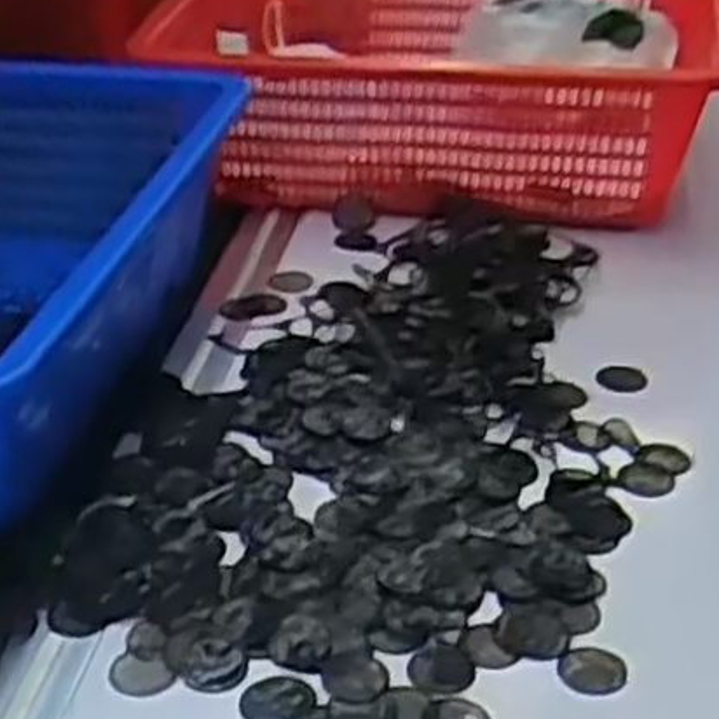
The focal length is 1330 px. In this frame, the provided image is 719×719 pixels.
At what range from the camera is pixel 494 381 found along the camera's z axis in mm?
732

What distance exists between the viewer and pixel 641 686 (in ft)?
1.768

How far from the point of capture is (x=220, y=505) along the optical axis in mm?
638

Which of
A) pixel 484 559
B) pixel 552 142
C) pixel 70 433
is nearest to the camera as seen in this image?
pixel 484 559

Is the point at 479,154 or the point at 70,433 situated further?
the point at 479,154

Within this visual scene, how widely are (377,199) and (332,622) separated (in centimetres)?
41.6

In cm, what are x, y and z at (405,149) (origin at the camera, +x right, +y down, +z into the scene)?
(2.9, -13.5, 88.6)

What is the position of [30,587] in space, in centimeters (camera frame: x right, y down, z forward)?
(-14.6, 10.1, 58.1)

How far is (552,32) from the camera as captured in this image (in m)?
1.020

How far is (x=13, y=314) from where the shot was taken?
2.621 feet

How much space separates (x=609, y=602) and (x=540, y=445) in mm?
118

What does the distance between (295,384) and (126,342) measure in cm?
10.3

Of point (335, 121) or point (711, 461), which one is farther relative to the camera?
point (335, 121)

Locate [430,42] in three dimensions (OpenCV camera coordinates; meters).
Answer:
(0.057, -0.258, 1.132)

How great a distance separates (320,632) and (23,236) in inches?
16.31

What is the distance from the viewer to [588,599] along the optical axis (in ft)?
1.917

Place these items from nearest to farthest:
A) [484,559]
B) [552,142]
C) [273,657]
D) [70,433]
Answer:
[273,657]
[484,559]
[70,433]
[552,142]

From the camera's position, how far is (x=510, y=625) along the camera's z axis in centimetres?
56.9

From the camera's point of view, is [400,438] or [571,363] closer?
[400,438]

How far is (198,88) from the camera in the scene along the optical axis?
32.42 inches

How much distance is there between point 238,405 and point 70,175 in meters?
0.224

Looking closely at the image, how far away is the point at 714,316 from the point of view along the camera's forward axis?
32.47 inches

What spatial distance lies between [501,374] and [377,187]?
21.9cm
